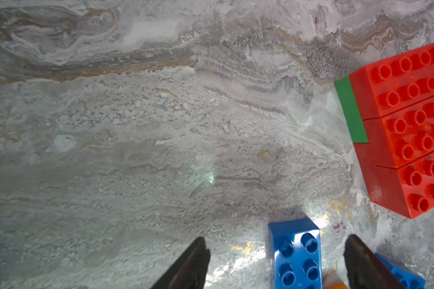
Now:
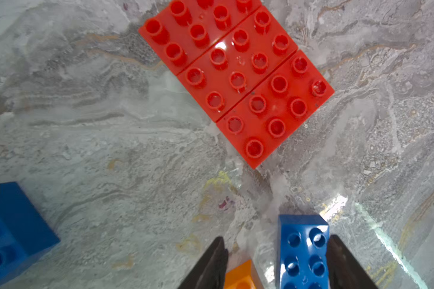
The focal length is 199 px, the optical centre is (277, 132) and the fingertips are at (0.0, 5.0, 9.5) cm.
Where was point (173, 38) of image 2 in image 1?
[392, 86]
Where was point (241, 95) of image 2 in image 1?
[423, 154]
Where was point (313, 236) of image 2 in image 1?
[415, 286]
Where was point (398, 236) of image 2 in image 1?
out of view
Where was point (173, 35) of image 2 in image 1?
[392, 83]
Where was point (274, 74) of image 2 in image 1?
out of view
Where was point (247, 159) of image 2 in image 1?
[415, 210]
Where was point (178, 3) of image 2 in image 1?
[406, 61]
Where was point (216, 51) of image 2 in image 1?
[419, 111]
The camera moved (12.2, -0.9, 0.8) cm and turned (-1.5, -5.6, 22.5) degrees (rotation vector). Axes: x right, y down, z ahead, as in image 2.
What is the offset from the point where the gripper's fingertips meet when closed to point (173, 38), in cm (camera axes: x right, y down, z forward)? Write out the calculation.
In image 1: (392, 86)
Lens distortion: small
With the camera's turn undone = (392, 86) rotated by (1.5, 5.6, -22.5) degrees = (390, 30)
Disparity in x = 390 - 173 = 217 px
Pixels from centre = 390 - 277 = 113 px
Depth = (focal length * move right - pixels from centre * move ahead) / disparity = (199 * 12.2 - 113 * 0.8) / 217 = (2427.8 - 90.4) / 217 = 2337.4 / 217 = 10.8 cm
Right of the camera ~ -5.7 cm
Down from the camera ~ -4.8 cm
From the fingertips = (right, down, depth) - fingertips = (-5.7, -4.8, 10.8) - (0.0, 5.0, 9.5) = (-5.7, -9.8, 1.3) cm
Is that point where the fingertips would close? no
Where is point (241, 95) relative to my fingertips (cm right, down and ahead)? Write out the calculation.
In image 1: (423, 154)
Lens distortion: small
With the camera's turn undone = (423, 154) rotated by (1.5, 5.6, -22.5) degrees = (451, 84)
Disparity in x = 451 - 241 = 210 px
Pixels from centre = 451 - 277 = 174 px
Depth = (focal length * move right - pixels from centre * move ahead) / disparity = (199 * 12.2 - 174 * 0.8) / 210 = (2427.8 - 139.2) / 210 = 2288.6 / 210 = 10.9 cm
Right of the camera = (x - centre x) * depth / focal length = (241 - 277) * 10.9 / 199 = -2.0 cm
Down from the camera = (y - centre y) * depth / focal length = (95 - 132) * 10.9 / 199 = -2.0 cm
From the fingertips = (right, down, depth) - fingertips = (-2.0, -2.0, 10.9) - (0.0, 5.0, 9.5) = (-2.0, -7.0, 1.4) cm
Is that point where the fingertips would close? no
